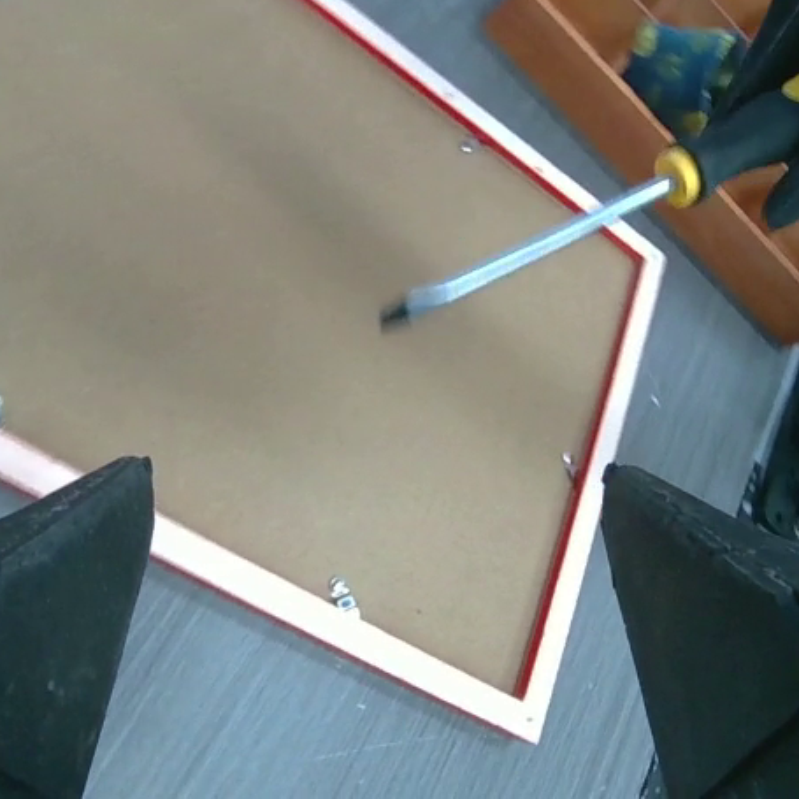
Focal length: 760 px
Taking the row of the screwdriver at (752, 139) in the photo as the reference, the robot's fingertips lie below it.
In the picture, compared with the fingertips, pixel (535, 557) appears lower.
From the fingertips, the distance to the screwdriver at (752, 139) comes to 16 centimeters.
